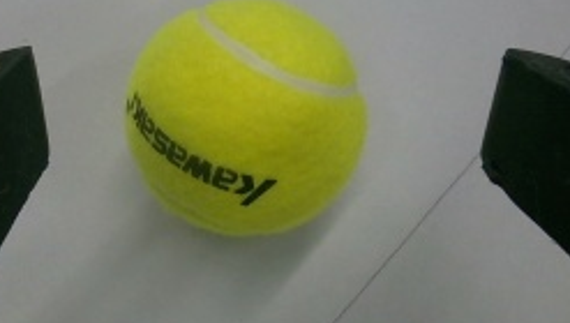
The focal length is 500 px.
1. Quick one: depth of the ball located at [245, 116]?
11.0 centimetres
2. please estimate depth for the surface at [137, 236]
15.8 centimetres
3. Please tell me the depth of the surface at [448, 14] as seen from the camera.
20.3 centimetres
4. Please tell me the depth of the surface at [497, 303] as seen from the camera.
17.6 centimetres
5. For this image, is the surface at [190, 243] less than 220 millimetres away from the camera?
yes
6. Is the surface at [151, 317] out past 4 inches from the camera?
yes
